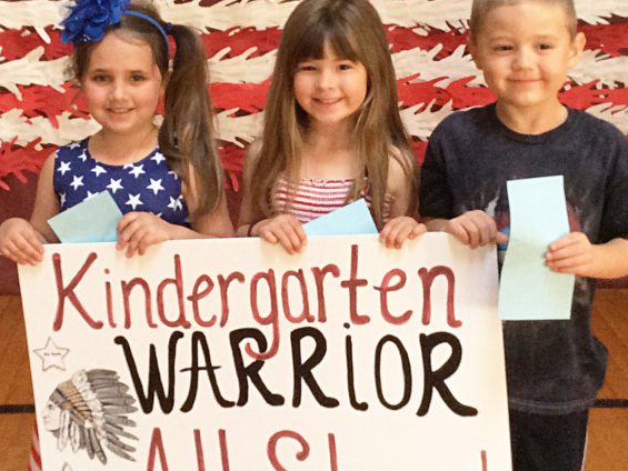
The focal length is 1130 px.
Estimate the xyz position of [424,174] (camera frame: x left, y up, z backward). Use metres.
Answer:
(-0.16, 0.09, -1.65)

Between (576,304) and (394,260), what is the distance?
0.27m

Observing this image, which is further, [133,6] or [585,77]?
[585,77]

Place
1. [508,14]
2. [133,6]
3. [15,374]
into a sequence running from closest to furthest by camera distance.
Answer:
[508,14]
[133,6]
[15,374]

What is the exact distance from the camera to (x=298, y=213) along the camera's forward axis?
1.71 metres

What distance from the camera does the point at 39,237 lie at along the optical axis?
1606 mm

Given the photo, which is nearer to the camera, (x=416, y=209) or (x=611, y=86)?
(x=416, y=209)

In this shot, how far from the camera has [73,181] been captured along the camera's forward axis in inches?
69.1

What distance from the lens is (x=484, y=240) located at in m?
1.51

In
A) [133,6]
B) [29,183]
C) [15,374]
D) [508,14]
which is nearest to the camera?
[508,14]

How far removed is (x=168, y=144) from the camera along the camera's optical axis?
5.88 feet

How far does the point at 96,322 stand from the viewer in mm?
1621

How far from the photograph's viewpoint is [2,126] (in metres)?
3.30

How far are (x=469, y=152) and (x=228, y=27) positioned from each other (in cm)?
180

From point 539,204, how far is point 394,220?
0.21m

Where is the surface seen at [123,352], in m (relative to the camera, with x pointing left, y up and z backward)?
(0.27, -0.17, -1.63)

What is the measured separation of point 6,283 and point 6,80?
63cm

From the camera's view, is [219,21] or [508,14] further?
[219,21]

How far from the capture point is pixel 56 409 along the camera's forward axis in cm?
165

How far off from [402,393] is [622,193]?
16.1 inches

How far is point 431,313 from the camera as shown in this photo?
156 cm

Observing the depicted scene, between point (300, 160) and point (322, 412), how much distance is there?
38cm

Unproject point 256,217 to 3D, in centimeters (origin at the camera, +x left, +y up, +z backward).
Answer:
(9, 3, -174)
